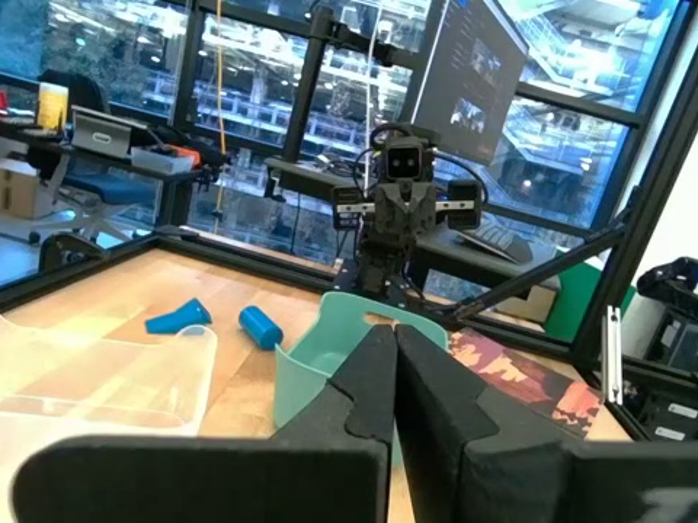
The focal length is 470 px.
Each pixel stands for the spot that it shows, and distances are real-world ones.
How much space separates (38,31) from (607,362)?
14.019 ft

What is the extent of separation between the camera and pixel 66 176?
2.80 meters

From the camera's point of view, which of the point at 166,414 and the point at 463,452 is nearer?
the point at 463,452

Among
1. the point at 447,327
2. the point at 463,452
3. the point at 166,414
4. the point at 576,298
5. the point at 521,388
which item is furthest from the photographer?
the point at 576,298

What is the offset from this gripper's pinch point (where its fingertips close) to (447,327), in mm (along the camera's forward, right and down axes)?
(651, 148, 87)

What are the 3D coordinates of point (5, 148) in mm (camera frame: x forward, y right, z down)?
(3251, -2400, -787)

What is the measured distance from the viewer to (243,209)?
11.682 feet

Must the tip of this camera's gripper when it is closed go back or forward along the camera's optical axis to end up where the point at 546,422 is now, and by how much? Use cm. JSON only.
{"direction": "back", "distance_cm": 4.7}

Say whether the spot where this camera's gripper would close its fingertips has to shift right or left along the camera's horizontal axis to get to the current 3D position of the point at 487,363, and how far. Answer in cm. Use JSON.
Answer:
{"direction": "right", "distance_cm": 18.3}

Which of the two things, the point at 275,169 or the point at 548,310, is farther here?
the point at 548,310

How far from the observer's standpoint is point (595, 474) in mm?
35

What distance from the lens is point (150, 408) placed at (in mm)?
402

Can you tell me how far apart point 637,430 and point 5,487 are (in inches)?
25.99

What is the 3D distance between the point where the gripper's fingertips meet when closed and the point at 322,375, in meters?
0.27

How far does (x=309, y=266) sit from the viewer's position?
0.84 meters

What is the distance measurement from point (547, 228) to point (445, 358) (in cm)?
372.1

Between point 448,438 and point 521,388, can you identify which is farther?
point 521,388

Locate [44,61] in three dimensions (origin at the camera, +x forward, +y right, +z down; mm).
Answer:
(3488, -2277, -1494)

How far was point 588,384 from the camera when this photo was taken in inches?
27.86

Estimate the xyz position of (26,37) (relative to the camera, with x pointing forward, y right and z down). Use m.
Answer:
(3.462, -2.390, -1.667)

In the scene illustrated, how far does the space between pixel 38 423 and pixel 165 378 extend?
11.6cm

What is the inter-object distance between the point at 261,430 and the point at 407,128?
0.43 meters

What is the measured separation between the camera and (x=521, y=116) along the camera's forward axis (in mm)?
3373

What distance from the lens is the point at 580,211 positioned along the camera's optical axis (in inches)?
136.49

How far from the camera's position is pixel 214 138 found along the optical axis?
3537mm

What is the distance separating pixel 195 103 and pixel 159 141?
5.322 ft

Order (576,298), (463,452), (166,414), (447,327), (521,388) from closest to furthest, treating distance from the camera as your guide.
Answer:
1. (463,452)
2. (166,414)
3. (521,388)
4. (447,327)
5. (576,298)
